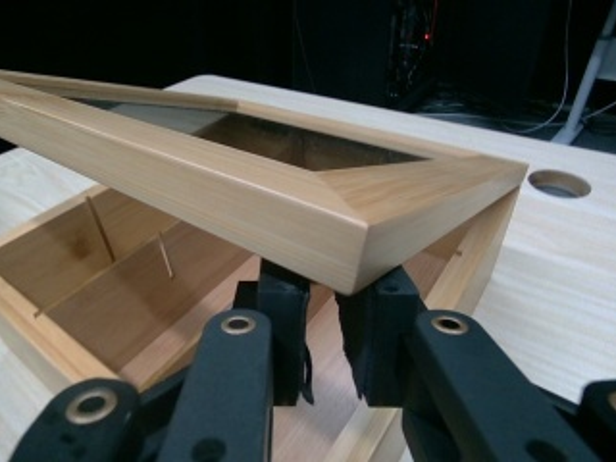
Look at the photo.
1. What is the distance between the camera and the lid at 193,181?
8.7 cm
2. From the camera, how far is the box at 0,289?
19.3 cm
3. how far away is the spot at pixel 212,193 from the camera in this shot
8.5 cm
4. Checking: how far is the spot at pixel 528,432 from my camera right now?
5.0 cm
5. What distance separates the spot at pixel 41,268 from the camera?
24.4 cm
6. Depth estimate for the spot at pixel 264,239, please.
8.1 cm
7. Depth ordering question: the spot at pixel 561,56 in front of the spot at pixel 43,205 relative to the camera? Answer yes or no.
No
